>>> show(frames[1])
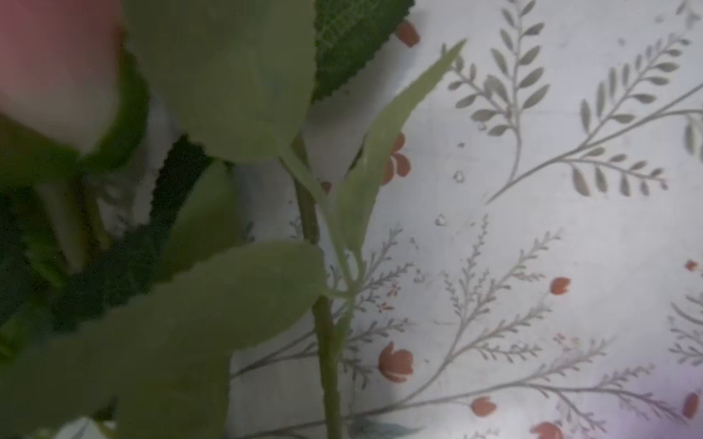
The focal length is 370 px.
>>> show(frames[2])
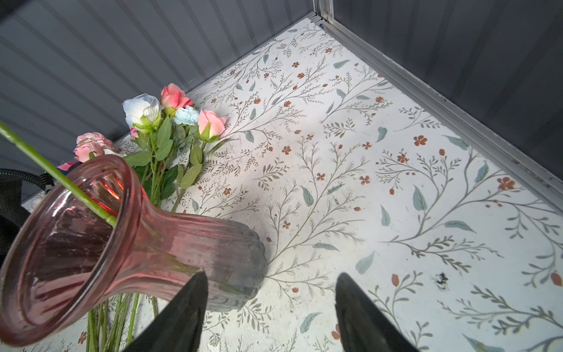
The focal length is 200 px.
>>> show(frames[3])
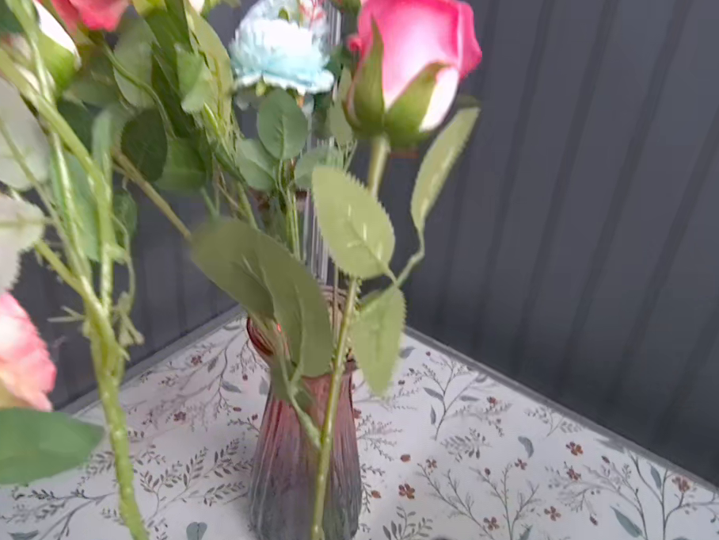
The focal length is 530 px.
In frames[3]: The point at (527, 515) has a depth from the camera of 0.543m.
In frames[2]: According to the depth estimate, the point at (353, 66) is 0.383m from the camera.
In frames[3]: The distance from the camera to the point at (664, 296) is 0.625m.
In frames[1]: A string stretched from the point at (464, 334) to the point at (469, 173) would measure 0.048m.
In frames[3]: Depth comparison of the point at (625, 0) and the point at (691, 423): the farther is the point at (691, 423).
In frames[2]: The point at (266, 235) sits 0.298m from the camera.
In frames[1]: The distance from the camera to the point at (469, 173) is 0.116m.
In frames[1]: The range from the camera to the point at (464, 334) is 0.112m.
